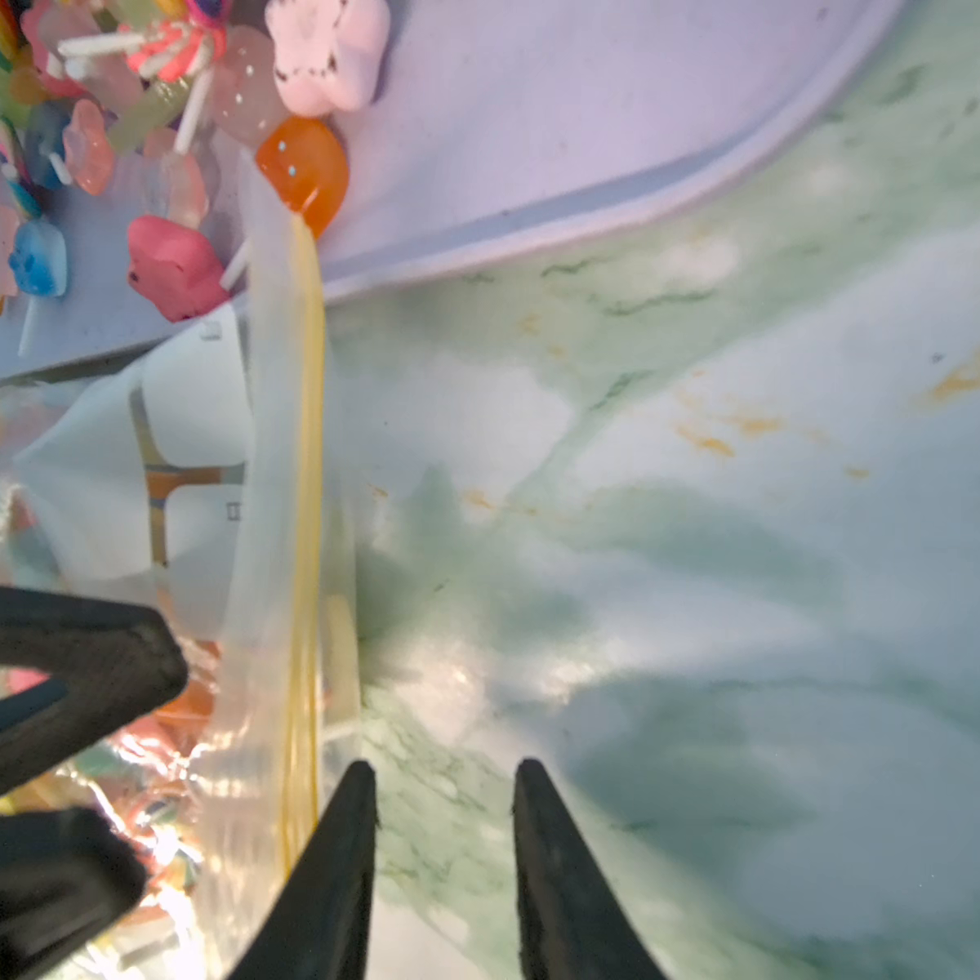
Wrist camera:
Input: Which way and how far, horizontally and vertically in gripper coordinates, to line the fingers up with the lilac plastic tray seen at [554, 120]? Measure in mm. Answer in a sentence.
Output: Aligning the claw with the lilac plastic tray seen at [554, 120] in gripper coordinates takes 20 millimeters right and 97 millimeters up.
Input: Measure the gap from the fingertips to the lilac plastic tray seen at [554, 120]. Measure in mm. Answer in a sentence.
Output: The gap from the gripper tips to the lilac plastic tray seen at [554, 120] is around 108 millimeters.
